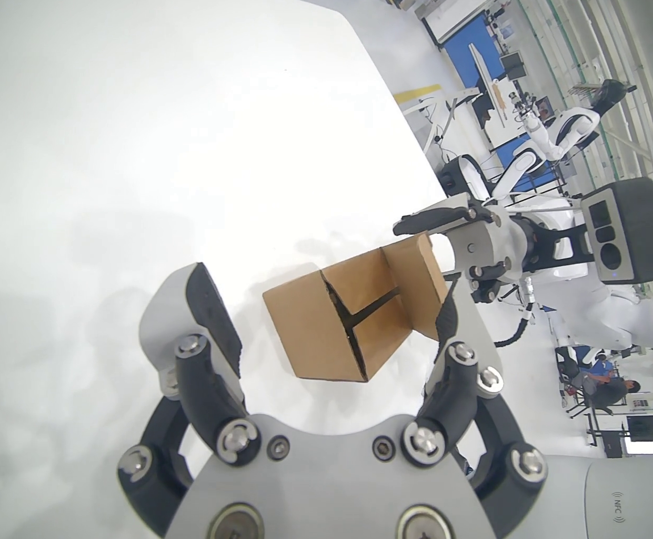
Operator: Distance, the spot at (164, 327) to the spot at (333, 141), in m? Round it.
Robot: approx. 0.36 m
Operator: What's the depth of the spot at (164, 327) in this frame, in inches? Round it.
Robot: approx. 3 in
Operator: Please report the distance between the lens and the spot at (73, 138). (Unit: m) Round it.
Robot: approx. 0.16 m
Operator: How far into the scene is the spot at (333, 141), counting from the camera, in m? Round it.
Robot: approx. 0.37 m
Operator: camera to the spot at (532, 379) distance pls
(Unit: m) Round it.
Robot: approx. 2.96 m
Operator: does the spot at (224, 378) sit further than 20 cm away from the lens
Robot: no
